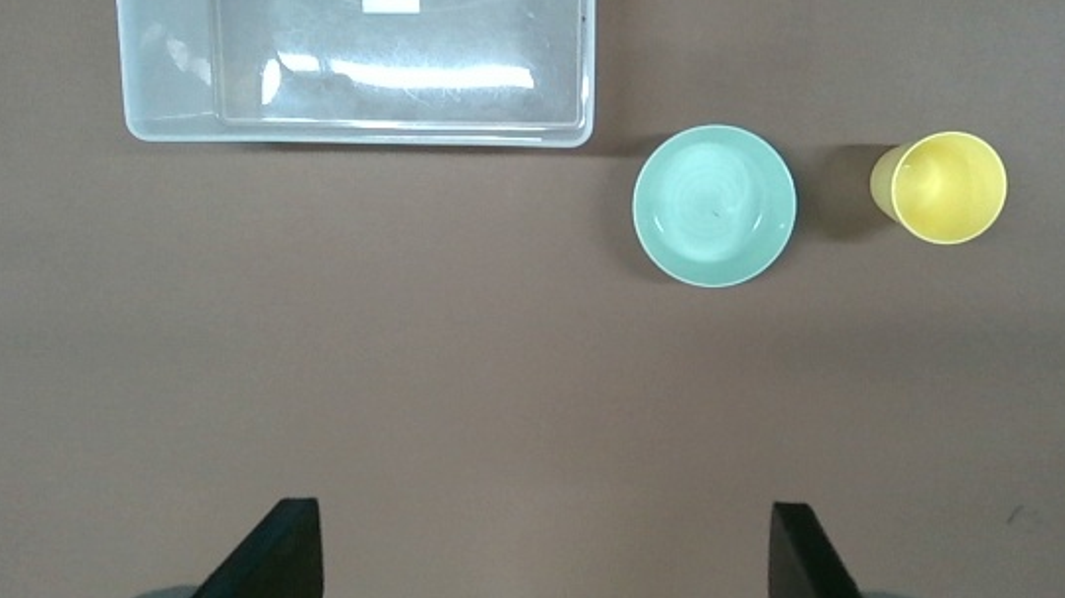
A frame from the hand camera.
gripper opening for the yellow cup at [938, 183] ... 9 cm
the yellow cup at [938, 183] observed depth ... 58 cm
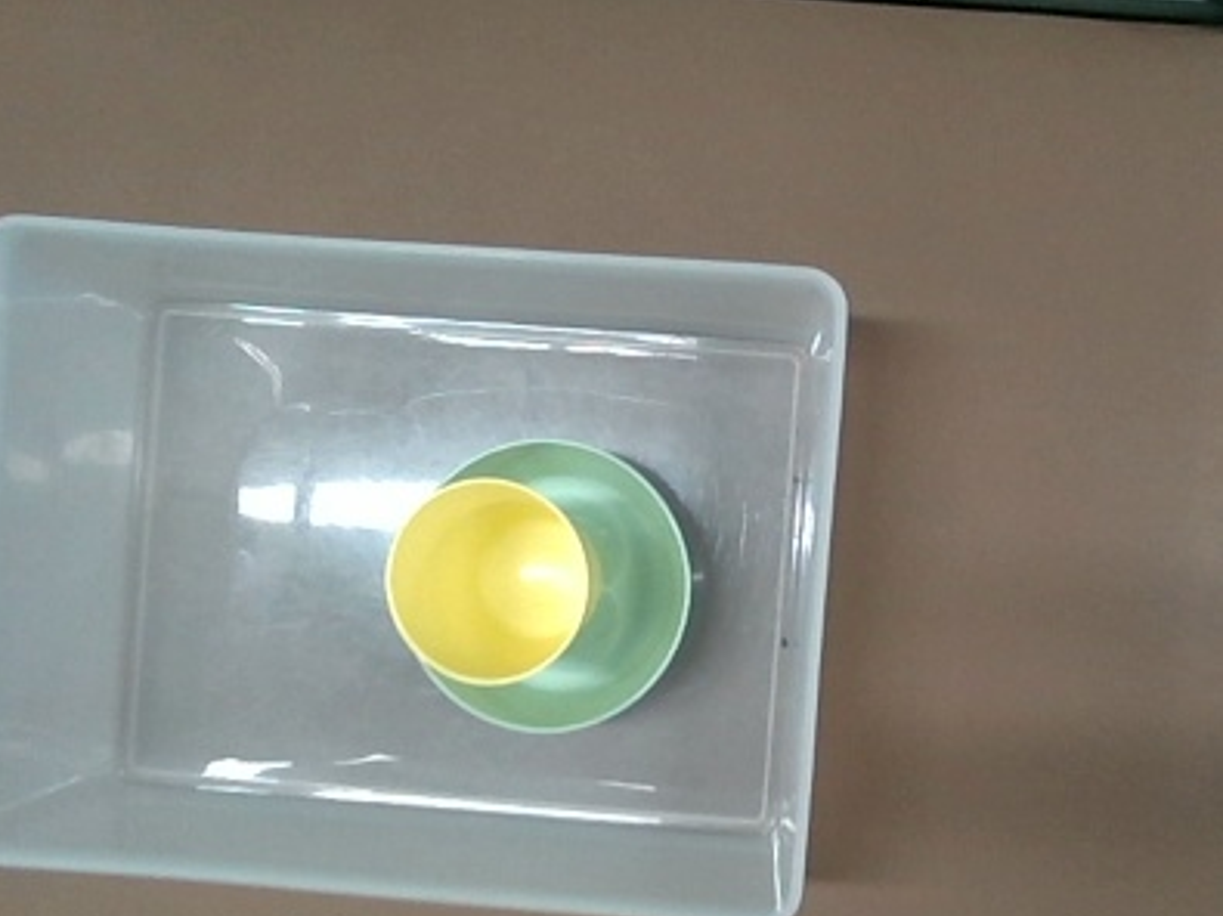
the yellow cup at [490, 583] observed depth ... 48 cm
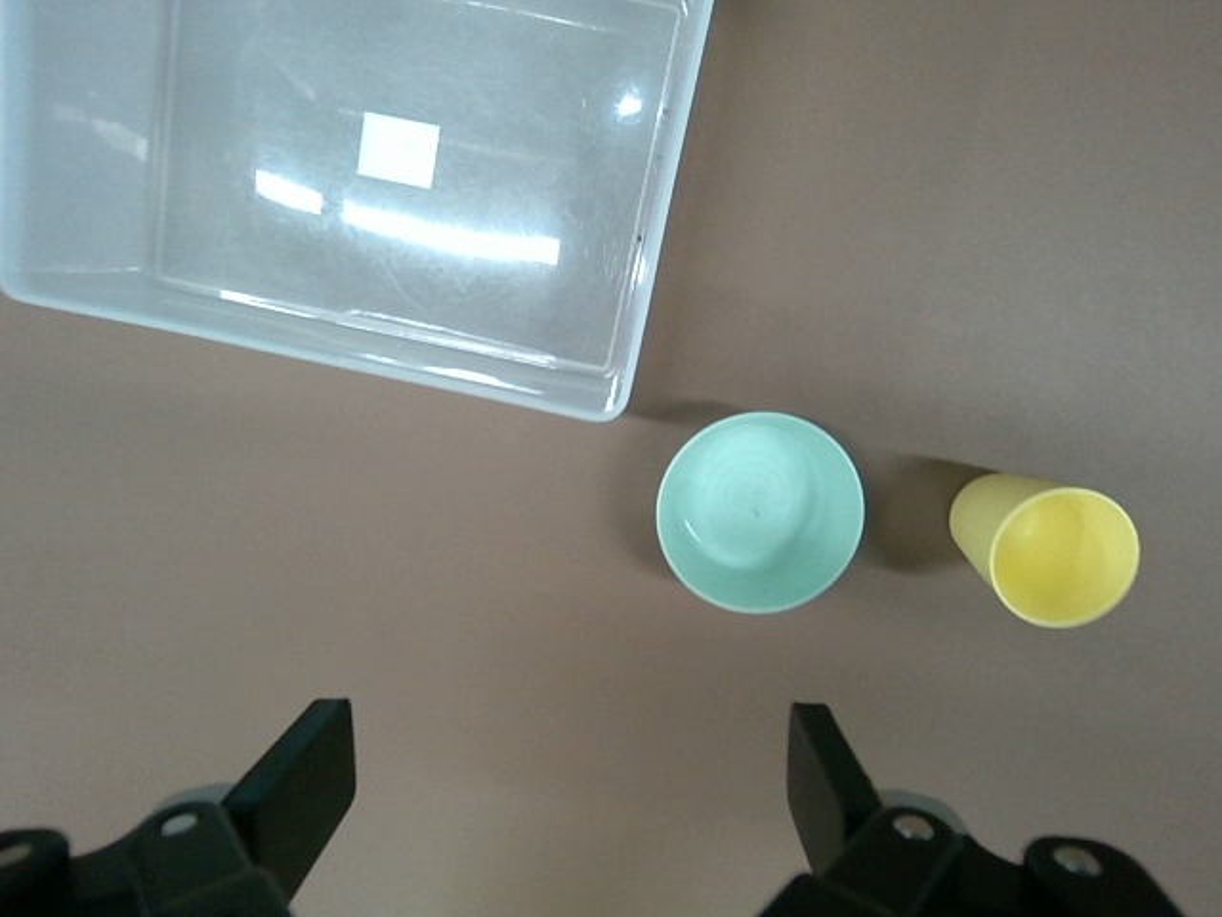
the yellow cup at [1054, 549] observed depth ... 44 cm
